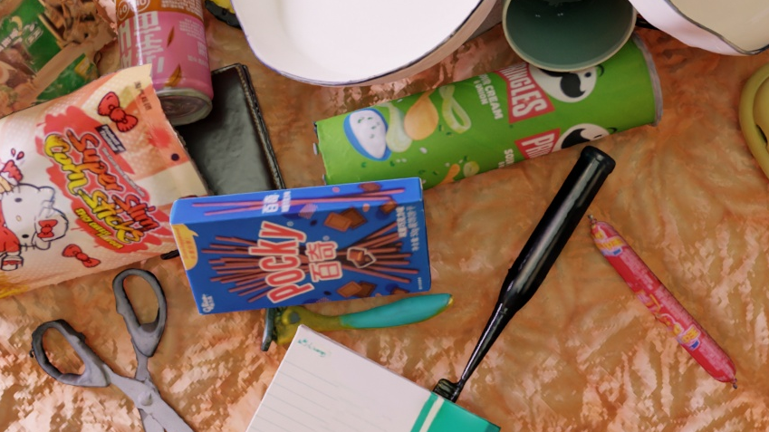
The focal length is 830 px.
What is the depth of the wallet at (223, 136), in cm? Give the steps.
Opposite edges: (215, 69), (253, 191)
True size across the view ≈ 9.2 cm
Apparent size = √((253 − 215)² + (191 − 69)²) = 128 px
Distance = focal length × true size / apparent size = 830 × 9.2 / 128 = 59.7 cm
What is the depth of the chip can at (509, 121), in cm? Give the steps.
Opposite edges: (324, 168), (658, 73)
True size across the view ≈ 24.2 cm
Apparent size = √((658 − 324)² + (168 − 73)²) = 347 px
Distance = focal length × true size / apparent size = 830 × 24.2 / 347 = 57.9 cm
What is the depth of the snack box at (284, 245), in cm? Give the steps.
Opposite edges: (180, 257), (427, 235)
True size across the view ≈ 16.2 cm
Apparent size = √((427 − 180)² + (257 − 235)²) = 248 px
Distance = focal length × true size / apparent size = 830 × 16.2 / 248 = 54.2 cm
